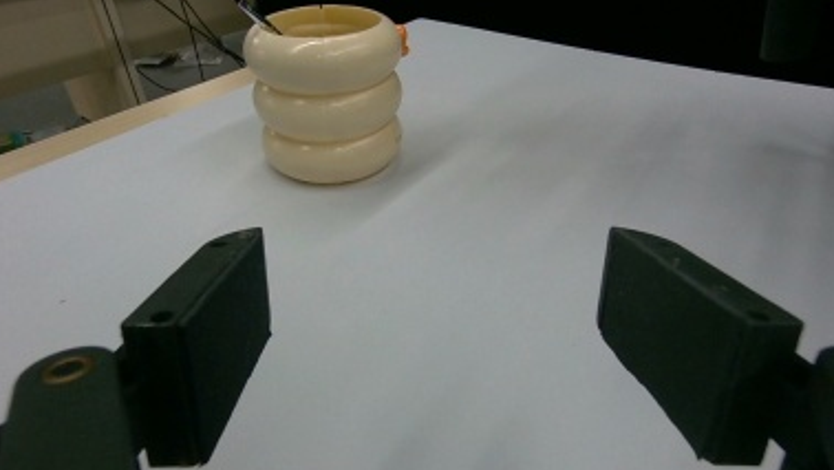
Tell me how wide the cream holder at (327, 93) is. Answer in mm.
around 97 millimeters
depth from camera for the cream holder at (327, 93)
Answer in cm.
around 29.1 centimeters
